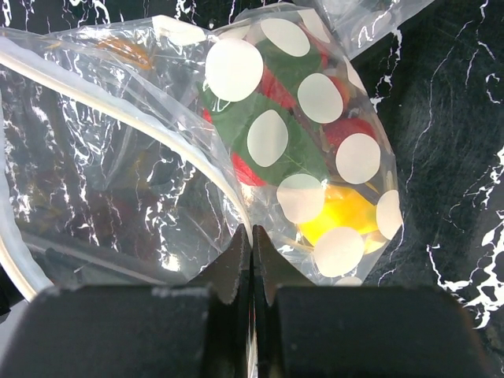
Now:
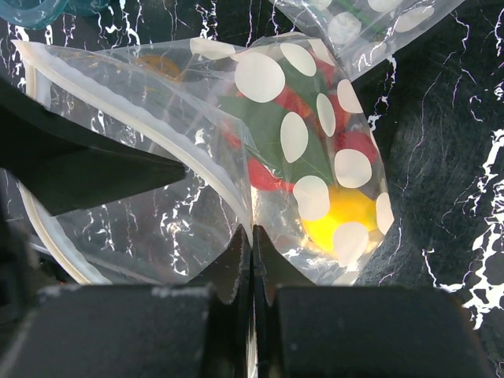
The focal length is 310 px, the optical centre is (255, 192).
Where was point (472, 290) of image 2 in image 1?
[480, 288]
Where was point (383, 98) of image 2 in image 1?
[386, 77]
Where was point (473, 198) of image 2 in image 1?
[485, 189]
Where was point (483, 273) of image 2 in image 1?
[493, 270]
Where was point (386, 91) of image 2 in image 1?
[389, 70]
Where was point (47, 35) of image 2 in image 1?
[5, 10]
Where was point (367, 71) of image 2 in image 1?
[368, 47]
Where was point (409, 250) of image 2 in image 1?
[413, 245]
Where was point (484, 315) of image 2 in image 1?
[492, 313]
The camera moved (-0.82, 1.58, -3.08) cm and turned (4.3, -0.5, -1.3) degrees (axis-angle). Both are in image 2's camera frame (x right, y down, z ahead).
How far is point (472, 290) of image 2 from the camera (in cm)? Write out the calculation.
In image 1: (480, 288)
Lens distortion: small
Corrected for the turn = (480, 288) rotated by (-4.3, 0.5, 1.3) degrees = (488, 320)
Shift in y = 320 - 290 = 30 px
Pixels from centre = 320 - 192 = 128 px
Depth = (focal length * move down - pixels from centre * move ahead) / shift = (310 * 1.58 - 128 * (-3.08)) / 30 = (489.8 - (-394.24)) / 30 = 884.04 / 30 = 29.5 cm
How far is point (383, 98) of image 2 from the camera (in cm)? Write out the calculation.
In image 1: (386, 77)
Lens distortion: small
Corrected for the turn = (386, 77) rotated by (-4.3, 0.5, 1.3) degrees = (388, 105)
Shift in y = 105 - 98 = 7 px, too small to triangulate
Depth: about 28.6 cm
